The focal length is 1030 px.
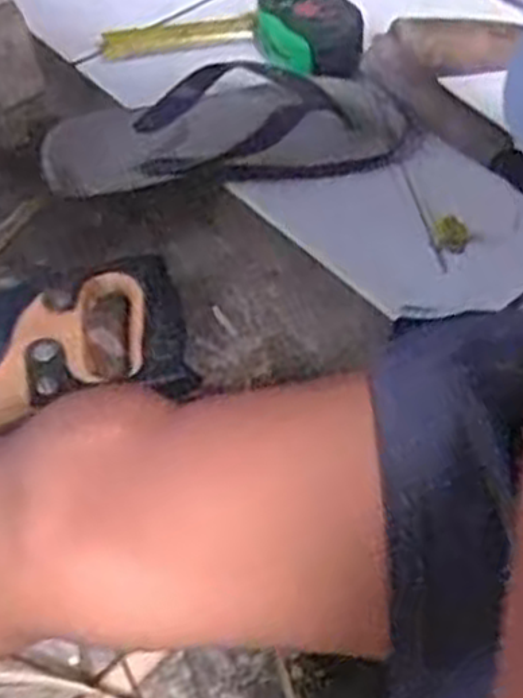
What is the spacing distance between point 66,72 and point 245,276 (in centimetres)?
24.5

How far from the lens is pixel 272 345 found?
2.299 feet

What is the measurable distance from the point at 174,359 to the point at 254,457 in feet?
0.722

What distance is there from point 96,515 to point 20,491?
4.2 centimetres

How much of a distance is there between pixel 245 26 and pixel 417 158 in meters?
0.196

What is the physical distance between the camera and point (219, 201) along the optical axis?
0.717 metres

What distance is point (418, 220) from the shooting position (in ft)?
2.369

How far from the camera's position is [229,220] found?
0.722m

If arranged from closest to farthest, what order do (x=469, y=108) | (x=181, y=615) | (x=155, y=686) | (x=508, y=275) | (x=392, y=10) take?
(x=181, y=615) → (x=155, y=686) → (x=508, y=275) → (x=469, y=108) → (x=392, y=10)

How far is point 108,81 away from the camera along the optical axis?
0.828 m

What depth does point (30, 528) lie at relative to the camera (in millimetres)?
458

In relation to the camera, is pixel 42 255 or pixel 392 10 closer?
pixel 42 255

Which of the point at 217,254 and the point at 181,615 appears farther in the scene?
the point at 217,254

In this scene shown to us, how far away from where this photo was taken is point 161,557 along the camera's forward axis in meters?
0.449

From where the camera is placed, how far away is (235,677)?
0.563m

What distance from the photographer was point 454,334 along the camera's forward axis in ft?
1.754

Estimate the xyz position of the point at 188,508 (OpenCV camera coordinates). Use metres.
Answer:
(-0.032, 0.069, 0.452)

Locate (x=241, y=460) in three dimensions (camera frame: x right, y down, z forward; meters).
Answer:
(-0.008, 0.049, 0.460)

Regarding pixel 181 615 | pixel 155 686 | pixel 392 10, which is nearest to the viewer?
pixel 181 615

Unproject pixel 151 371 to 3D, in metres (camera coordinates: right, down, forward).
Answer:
(-0.069, 0.014, 0.661)

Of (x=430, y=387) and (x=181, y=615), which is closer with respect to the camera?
(x=181, y=615)

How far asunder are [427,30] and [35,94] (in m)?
0.314

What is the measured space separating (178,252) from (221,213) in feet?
0.134
